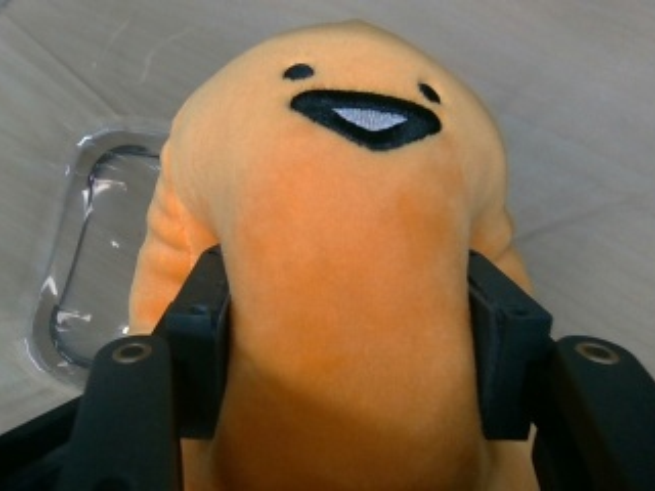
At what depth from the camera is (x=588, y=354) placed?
0.237 ft

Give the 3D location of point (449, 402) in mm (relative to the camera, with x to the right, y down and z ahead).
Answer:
(20, 26, 75)

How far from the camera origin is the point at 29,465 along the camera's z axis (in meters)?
0.057

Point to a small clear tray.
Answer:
(86,266)

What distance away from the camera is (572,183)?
0.191 meters

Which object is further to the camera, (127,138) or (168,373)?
(127,138)

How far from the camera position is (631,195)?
18.9 cm

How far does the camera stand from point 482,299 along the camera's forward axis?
0.264 ft

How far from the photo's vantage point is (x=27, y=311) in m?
0.200

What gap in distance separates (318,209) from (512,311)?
0.121 ft

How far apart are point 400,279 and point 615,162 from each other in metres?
0.161

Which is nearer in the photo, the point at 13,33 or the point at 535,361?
the point at 535,361

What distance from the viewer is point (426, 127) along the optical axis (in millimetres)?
84

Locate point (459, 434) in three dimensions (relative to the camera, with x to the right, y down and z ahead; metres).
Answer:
(0.022, 0.031, 0.075)

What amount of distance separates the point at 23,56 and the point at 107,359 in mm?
225

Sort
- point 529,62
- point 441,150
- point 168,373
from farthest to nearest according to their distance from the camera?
1. point 529,62
2. point 441,150
3. point 168,373

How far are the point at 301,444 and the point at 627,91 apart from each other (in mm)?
203

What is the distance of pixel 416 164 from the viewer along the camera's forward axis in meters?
0.081
